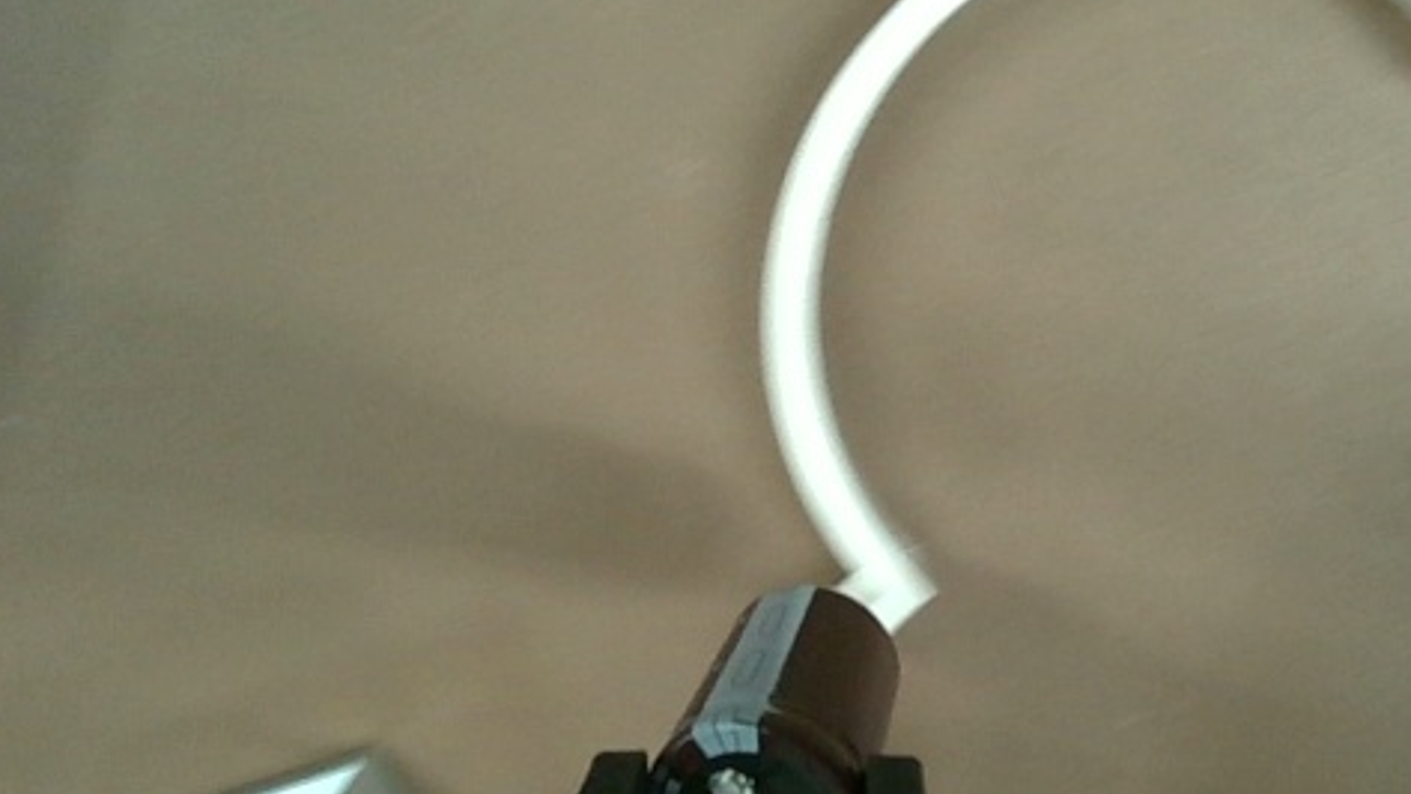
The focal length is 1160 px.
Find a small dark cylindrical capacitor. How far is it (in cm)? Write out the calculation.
Pixel: (774, 744)
Edges: (678, 728), (862, 766)
Span in pixels = sqrt((862 - 678)**2 + (766 - 728)**2) = 188 px
Real span ~ 2.4 cm
Distance from the camera = focal length * real span / span in pixels = 1160 * 2.4 / 188 = 14.8 cm
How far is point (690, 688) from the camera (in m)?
0.261
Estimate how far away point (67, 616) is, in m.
0.260
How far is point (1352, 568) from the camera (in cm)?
25.0
